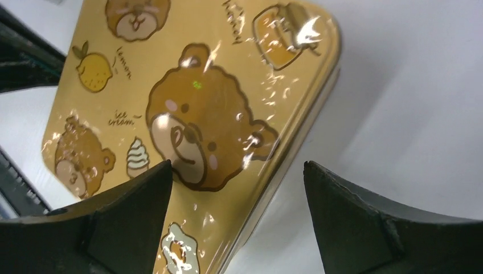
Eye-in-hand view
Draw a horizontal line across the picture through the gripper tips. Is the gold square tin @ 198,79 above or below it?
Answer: above
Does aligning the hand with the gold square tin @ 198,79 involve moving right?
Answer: no
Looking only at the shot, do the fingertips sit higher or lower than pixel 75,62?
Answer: lower
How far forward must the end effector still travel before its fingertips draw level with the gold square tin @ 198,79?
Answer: 35 millimetres
